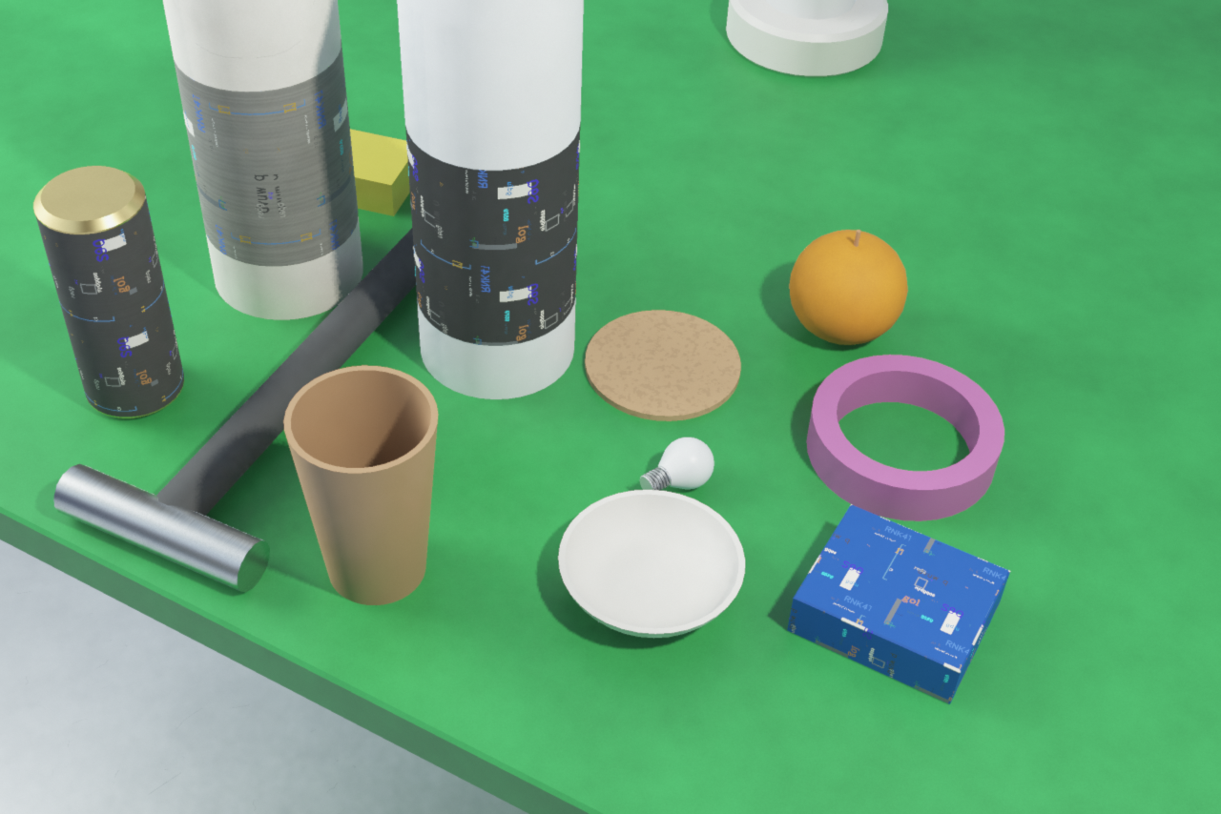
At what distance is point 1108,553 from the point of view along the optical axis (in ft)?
2.625

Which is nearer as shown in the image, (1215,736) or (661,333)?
(1215,736)

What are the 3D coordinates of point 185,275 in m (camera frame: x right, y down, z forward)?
(-0.253, -0.078, 0.931)

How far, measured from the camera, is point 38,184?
38.95 inches

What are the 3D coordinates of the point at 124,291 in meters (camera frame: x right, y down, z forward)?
(-0.243, -0.058, 0.782)

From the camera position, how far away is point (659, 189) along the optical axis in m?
1.009

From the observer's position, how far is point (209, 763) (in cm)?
155.1

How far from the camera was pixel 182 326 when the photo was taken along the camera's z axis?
0.898 m

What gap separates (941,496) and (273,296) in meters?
0.390

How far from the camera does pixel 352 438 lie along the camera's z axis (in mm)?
748

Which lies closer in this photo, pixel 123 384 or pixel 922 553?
pixel 922 553

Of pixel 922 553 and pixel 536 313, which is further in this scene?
pixel 536 313

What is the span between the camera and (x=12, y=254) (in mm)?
939

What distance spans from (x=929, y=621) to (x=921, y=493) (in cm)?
8.7

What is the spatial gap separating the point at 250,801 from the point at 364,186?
0.786 meters

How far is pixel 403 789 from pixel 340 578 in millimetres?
846

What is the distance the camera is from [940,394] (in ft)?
2.818
